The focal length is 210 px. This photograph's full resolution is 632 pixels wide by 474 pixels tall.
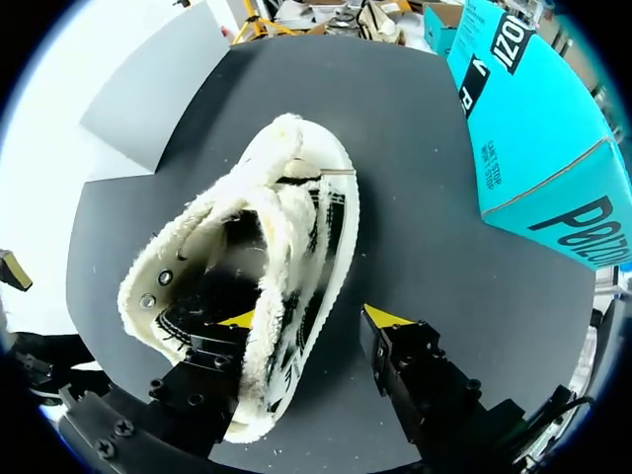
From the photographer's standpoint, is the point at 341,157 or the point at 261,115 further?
the point at 261,115

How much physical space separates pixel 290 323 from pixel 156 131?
0.915 feet

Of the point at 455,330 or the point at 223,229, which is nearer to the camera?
the point at 223,229

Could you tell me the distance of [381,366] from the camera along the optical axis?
7.2 cm

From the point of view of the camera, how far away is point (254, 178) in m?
0.086

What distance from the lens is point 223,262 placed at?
9.9 centimetres

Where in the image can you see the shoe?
[267,248]

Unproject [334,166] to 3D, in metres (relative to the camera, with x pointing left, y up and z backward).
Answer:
(-0.010, 0.037, -0.111)

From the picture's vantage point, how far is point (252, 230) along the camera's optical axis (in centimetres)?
9.6

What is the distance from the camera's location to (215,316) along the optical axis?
0.089m

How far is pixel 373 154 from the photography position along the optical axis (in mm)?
175

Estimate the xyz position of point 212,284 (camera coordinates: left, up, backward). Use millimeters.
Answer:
(53, -26, -96)

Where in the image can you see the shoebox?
(543, 148)

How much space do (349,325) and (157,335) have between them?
0.433ft

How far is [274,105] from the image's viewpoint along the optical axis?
0.665ft

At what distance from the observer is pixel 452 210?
0.156 meters

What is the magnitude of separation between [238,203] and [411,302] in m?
0.142

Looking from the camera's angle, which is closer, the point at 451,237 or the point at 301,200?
the point at 301,200

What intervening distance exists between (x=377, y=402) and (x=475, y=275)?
5.52 inches
